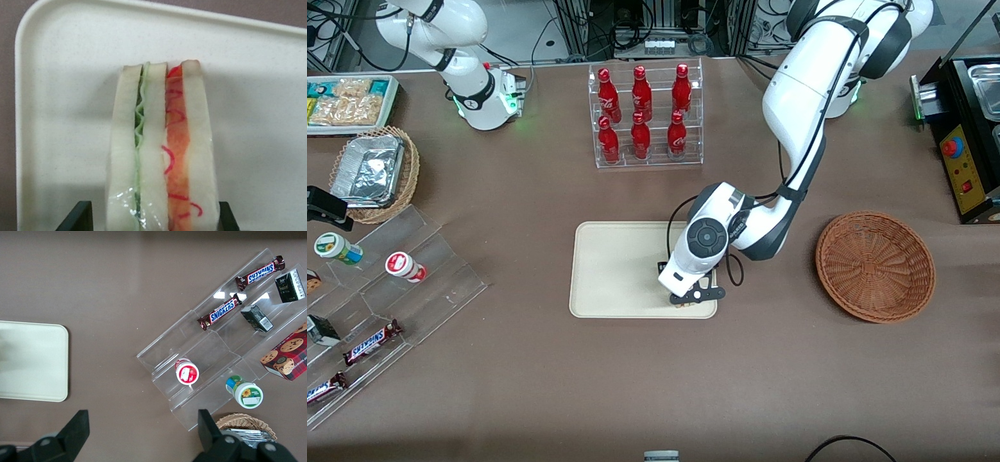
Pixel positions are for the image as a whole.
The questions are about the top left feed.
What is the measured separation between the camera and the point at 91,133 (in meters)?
0.18

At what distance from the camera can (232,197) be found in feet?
0.63

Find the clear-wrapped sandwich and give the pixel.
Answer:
(159,161)

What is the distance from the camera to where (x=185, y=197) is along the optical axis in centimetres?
12.0

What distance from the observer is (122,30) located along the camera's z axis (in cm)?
16.1

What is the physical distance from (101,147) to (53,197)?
0.05m

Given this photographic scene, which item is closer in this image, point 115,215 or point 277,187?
point 115,215

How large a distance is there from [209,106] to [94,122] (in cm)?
7.3

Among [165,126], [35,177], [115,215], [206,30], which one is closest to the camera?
[115,215]

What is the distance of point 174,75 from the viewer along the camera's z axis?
16.1 centimetres

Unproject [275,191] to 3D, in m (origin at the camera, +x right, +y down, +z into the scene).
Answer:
(0.089, 0.055, 0.192)

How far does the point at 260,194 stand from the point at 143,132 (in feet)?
0.36

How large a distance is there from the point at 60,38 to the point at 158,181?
0.10 metres

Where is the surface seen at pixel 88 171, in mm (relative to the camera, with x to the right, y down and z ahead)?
(-43, 36, 184)

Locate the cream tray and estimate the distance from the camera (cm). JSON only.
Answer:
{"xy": [302, 125], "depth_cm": 18.0}

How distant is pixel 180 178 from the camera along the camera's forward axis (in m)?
0.12

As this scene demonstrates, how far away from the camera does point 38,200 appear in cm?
18.8

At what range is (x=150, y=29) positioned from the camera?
16.1 cm

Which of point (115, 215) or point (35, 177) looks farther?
point (35, 177)
